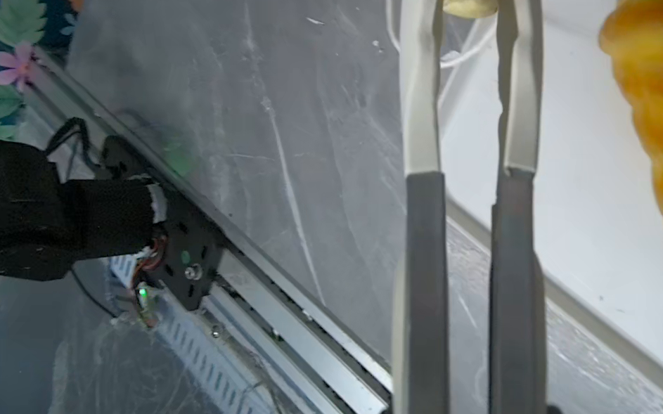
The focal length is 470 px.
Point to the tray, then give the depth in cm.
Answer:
(601,266), 22.3 cm

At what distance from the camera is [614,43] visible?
17.9cm

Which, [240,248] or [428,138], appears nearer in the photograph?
[428,138]

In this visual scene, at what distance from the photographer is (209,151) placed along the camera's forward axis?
460 mm

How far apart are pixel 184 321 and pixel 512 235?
1.440ft

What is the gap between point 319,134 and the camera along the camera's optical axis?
0.367 meters

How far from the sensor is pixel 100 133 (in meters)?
0.589

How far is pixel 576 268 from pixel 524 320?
0.614 feet

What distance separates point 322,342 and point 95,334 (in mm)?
315

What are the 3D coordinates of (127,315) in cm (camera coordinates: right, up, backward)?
(-18.3, -9.5, -54.0)

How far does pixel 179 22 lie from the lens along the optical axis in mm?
490

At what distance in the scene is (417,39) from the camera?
0.293ft

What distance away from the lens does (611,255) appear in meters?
0.219

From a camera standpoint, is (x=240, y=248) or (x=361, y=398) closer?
(x=361, y=398)

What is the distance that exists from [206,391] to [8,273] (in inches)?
6.45

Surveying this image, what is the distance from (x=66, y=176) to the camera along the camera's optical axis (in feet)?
2.042

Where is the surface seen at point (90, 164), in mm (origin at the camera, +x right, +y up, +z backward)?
(-226, 44, -552)

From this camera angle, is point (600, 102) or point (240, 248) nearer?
point (600, 102)
